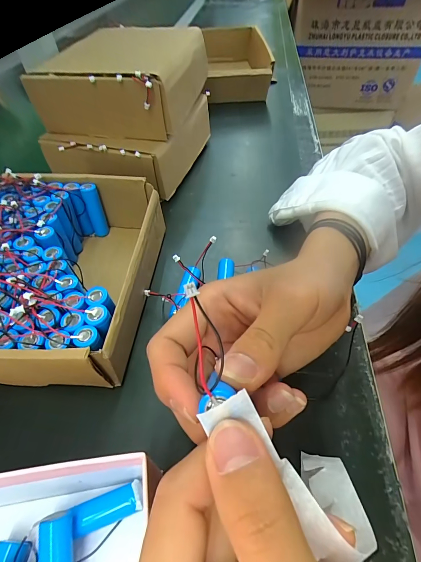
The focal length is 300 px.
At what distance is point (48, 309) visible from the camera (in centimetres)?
17.8

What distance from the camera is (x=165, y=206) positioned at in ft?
1.07

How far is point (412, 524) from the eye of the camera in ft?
0.94

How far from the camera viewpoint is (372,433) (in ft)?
0.60

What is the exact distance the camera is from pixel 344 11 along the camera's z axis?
920mm

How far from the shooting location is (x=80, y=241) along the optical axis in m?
0.28

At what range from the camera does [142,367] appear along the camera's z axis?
21.7 centimetres

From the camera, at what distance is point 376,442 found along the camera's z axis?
7.13 inches

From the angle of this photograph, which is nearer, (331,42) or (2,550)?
(2,550)

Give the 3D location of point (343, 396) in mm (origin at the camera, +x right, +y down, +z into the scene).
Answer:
(88, 76, 199)

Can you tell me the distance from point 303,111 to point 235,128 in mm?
121

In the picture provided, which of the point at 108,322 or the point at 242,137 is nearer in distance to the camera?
the point at 108,322

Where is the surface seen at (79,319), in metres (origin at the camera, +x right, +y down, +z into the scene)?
(-0.077, 0.023, 0.176)

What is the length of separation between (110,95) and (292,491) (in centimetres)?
31.3

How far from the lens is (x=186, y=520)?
83 mm

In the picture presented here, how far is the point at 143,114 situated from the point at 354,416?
0.30 m

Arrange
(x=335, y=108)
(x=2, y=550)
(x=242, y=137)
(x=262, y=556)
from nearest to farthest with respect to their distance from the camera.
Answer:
(x=262, y=556), (x=2, y=550), (x=242, y=137), (x=335, y=108)

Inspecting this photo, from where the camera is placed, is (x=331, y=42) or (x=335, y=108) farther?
(x=335, y=108)

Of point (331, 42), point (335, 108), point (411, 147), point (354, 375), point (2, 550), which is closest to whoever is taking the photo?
point (2, 550)

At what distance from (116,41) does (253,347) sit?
43.1cm

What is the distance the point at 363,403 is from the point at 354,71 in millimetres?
1413

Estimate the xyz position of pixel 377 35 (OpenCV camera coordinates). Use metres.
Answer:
(0.617, -0.908, 1.108)

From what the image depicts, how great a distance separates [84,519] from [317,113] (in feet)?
5.04
